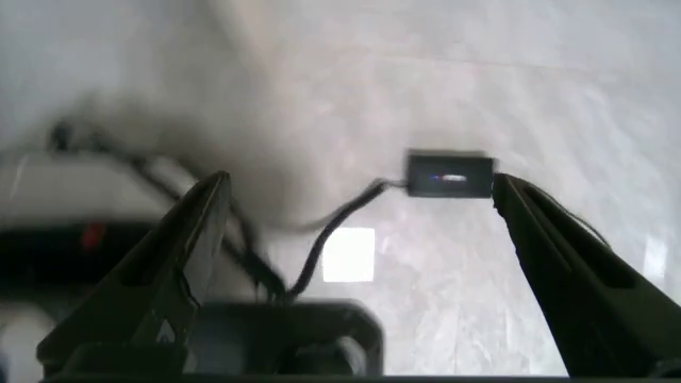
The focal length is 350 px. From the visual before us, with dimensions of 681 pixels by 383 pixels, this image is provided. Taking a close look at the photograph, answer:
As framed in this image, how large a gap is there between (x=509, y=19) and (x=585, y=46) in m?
0.193

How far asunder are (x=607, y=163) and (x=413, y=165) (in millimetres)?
480

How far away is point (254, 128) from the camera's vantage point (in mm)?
749

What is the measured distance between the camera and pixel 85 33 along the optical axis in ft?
2.295

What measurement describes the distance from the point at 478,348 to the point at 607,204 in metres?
0.471

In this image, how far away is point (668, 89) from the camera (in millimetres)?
808

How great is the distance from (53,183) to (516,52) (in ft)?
3.003

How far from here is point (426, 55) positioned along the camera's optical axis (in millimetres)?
755

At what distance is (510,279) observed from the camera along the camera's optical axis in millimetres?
822

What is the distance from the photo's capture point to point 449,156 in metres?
0.771

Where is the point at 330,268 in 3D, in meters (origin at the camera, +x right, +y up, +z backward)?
(-0.018, -0.181, -0.808)

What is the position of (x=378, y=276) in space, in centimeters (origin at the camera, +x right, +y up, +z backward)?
(9.3, -19.9, -81.0)

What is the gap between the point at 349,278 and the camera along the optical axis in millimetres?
809

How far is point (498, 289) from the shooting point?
0.823m

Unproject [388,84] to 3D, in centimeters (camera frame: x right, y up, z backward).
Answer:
(11.1, 23.2, -75.9)

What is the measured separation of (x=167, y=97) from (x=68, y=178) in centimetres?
27.3

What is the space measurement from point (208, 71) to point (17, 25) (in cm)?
37.3

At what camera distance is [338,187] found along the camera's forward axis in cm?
78.7
